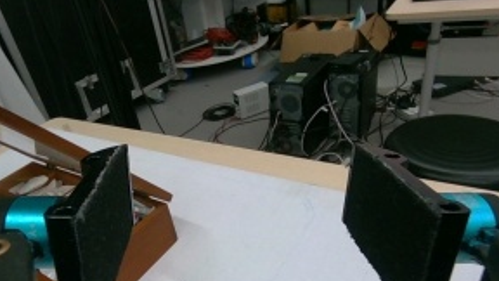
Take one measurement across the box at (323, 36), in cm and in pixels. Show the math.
True span ≈ 69.9 cm
Endpoints: (282, 41), (390, 28)
Span in the image = √((390 - 282)² + (41 - 28)²) = 109 px
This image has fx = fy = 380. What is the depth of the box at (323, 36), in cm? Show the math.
Distance from the camera = focal length × true span / span in the image = 380 × 69.9 / 109 = 243.7 cm
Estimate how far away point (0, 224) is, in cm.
8.0
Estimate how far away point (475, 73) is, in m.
1.469
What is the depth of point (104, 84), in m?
1.585
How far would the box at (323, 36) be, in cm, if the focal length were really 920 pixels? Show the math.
Distance from the camera = focal length × true span / span in the image = 920 × 69.9 / 109 = 590.0 cm
